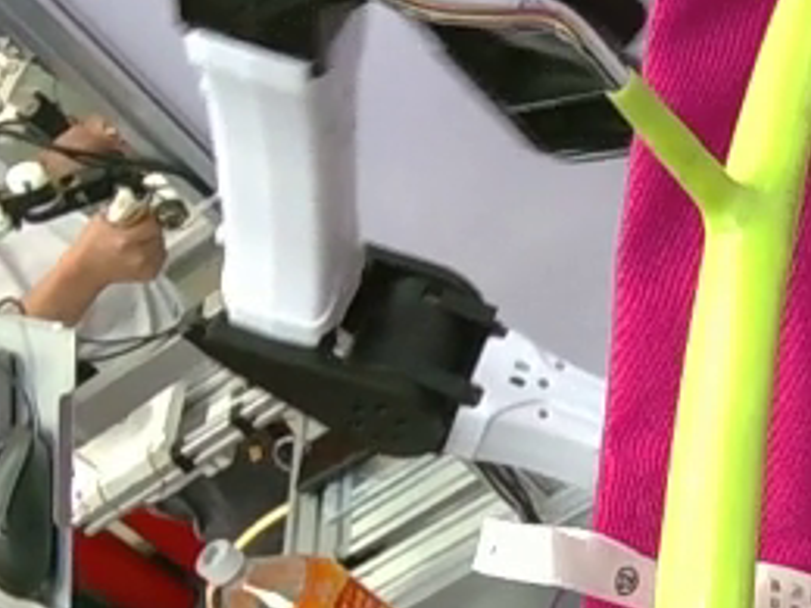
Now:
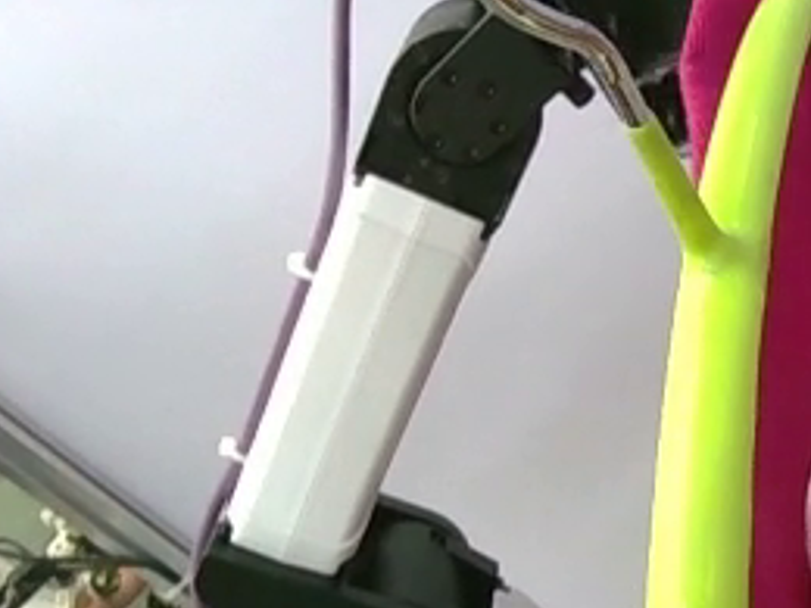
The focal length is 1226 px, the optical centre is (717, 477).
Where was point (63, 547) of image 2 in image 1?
[87, 141]
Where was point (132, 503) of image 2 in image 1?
[164, 102]
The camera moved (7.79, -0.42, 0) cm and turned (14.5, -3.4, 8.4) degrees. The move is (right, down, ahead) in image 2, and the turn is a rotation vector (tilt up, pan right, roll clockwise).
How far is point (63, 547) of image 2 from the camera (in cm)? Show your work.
Same point in image 1: (87, 141)
Lens distortion: small
Without the rotation = (87, 141) rotated by (-14.5, 3.4, -8.4) degrees = (174, 547)
Shift in x = 174 - 63 = 111 px
Pixels from centre = 174 - 717 = -543 px
Depth = (focal length * move right - pixels from centre * move ahead) / shift = (1226 * 7.79 - (-543) * 0) / 111 = (9550.54 - 0) / 111 = 9550.54 / 111 = 86.0 cm
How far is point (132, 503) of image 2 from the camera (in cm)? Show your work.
Same point in image 1: (164, 102)
Lens distortion: small
Without the rotation = (164, 102) rotated by (-14.5, 3.4, -8.4) degrees = (243, 501)
Shift in x = 243 - 132 = 111 px
Pixels from centre = 243 - 717 = -474 px
Depth = (focal length * move right - pixels from centre * move ahead) / shift = (1226 * 7.79 - (-474) * 0) / 111 = (9550.54 - 0) / 111 = 9550.54 / 111 = 86.0 cm
